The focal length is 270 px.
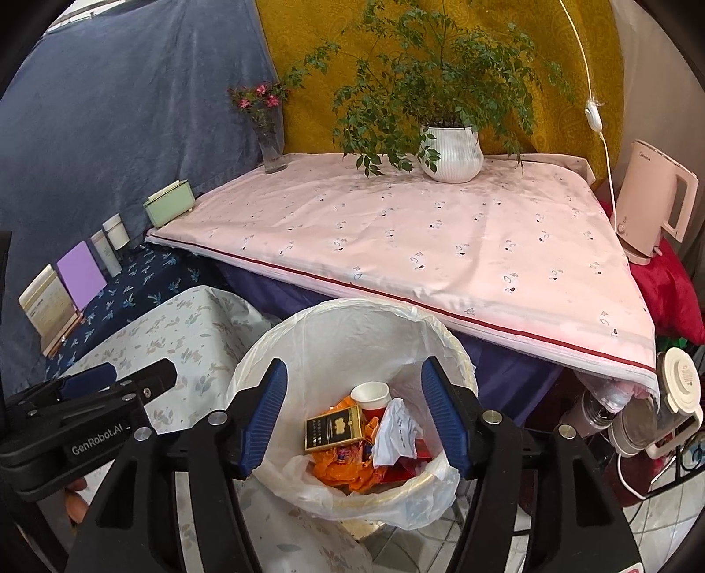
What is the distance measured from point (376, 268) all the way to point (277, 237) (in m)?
0.204

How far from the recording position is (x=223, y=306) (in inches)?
19.98

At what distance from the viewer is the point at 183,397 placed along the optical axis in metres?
0.277

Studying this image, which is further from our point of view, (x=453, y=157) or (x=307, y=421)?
(x=453, y=157)

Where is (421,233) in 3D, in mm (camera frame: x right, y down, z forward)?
(105, -99, 412)

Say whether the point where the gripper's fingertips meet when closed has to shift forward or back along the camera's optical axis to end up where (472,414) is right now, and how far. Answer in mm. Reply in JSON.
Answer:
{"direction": "back", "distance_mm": 52}

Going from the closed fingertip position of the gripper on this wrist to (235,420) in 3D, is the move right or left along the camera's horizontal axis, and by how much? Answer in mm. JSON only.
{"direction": "left", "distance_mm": 40}

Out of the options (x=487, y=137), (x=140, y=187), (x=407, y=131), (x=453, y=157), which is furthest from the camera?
(x=140, y=187)

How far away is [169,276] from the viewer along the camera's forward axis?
0.700 metres

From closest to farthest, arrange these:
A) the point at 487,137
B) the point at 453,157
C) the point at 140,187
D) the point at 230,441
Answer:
the point at 230,441 < the point at 453,157 < the point at 487,137 < the point at 140,187

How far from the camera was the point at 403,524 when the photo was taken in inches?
7.72

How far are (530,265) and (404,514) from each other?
1.093ft

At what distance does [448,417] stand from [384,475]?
0.281 m

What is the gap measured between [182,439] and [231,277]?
0.869 metres

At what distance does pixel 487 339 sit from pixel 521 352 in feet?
0.138

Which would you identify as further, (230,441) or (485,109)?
(485,109)

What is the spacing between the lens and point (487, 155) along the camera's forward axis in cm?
69.7

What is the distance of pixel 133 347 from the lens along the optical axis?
365 mm

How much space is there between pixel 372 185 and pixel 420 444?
0.555 meters

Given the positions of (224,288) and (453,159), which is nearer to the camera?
(453,159)

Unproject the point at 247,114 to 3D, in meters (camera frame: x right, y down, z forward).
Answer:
(-0.474, -0.807, 0.950)

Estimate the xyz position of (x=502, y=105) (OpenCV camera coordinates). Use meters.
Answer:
(0.293, -0.381, 0.384)

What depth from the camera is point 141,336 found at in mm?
387

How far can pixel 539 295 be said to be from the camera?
0.263 meters

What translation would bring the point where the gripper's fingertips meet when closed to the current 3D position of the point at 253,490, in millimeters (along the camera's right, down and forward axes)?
(-91, 137, 58)

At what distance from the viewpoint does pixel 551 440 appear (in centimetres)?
5.8

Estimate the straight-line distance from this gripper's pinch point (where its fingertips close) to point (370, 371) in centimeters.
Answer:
29.3
